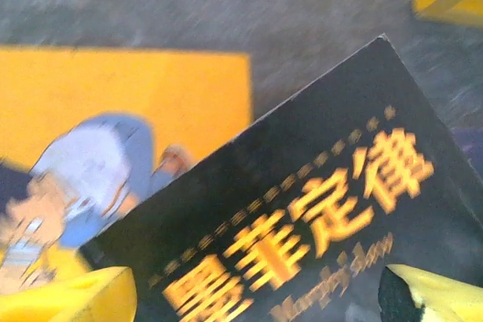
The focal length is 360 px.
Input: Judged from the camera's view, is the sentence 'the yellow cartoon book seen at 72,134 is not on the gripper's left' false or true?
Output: False.
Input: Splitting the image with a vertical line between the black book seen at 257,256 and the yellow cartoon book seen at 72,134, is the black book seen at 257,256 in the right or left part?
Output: Right.
